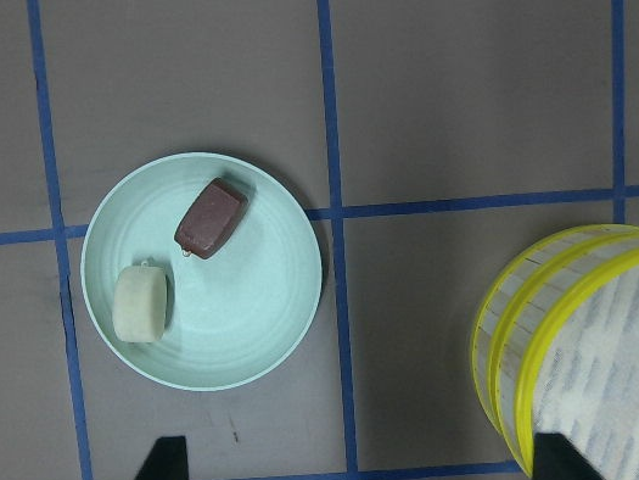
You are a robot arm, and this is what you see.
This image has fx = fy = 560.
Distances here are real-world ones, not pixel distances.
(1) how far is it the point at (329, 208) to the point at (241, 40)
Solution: About 15.9 centimetres
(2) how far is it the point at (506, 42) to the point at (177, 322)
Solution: About 36.9 centimetres
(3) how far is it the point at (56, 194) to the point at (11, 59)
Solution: About 11.9 centimetres
